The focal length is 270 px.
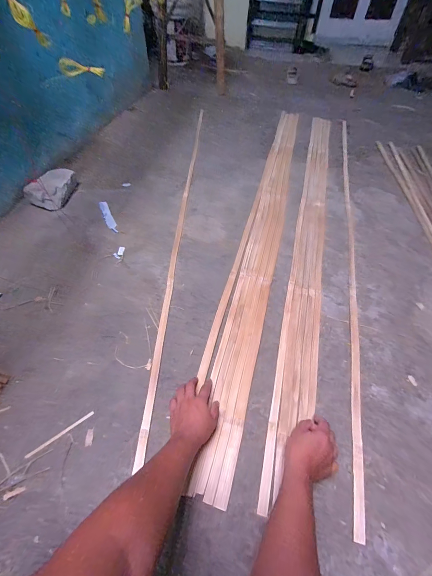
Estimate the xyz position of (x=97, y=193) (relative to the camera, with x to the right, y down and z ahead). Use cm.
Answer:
(-49.4, -39.4, 112.7)

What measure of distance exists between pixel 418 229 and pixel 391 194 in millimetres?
258

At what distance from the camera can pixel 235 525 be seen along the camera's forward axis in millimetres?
520

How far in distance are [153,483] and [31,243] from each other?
3.236 feet

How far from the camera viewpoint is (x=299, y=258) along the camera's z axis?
0.942 metres

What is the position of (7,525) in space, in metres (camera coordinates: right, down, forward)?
(-0.400, 0.454, 0.517)

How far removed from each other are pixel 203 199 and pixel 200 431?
93.1 cm

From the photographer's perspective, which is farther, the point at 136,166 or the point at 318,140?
the point at 318,140

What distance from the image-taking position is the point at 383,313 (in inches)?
32.06

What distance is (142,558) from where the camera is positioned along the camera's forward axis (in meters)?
0.283

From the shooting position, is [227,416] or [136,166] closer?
[227,416]

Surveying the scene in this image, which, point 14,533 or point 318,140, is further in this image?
point 318,140

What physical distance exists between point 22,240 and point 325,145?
4.944ft

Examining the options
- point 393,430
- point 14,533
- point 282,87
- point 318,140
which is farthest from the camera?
point 282,87

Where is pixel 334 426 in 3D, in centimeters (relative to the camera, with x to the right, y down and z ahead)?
(27.6, 32.3, 62.9)

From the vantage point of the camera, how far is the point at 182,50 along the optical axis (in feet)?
7.147

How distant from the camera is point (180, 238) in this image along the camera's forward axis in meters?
1.020

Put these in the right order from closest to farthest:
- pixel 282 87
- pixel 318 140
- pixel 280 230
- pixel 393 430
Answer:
pixel 393 430 < pixel 280 230 < pixel 318 140 < pixel 282 87

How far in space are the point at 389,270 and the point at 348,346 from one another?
0.386 metres

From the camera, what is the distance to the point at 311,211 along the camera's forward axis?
1104mm

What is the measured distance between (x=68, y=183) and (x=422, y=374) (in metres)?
1.382

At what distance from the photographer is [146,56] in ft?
5.644

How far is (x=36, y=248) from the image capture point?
3.283 feet
